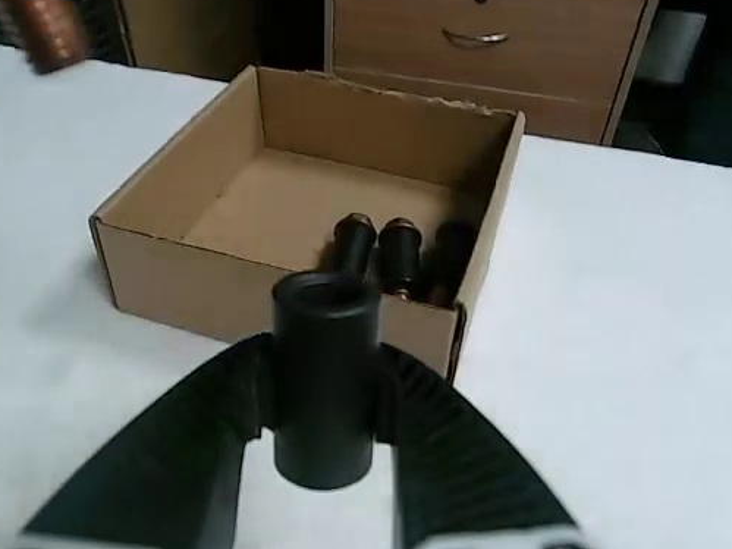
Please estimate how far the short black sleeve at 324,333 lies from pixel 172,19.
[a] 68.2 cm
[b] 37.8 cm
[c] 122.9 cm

[c] 122.9 cm

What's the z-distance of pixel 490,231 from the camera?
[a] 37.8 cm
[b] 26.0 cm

[b] 26.0 cm

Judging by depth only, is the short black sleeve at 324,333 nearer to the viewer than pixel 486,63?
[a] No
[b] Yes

[b] Yes

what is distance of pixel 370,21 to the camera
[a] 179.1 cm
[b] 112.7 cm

[b] 112.7 cm

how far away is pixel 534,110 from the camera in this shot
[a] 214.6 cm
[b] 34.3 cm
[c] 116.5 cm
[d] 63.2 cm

[c] 116.5 cm

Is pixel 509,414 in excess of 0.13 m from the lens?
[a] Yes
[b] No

[a] Yes

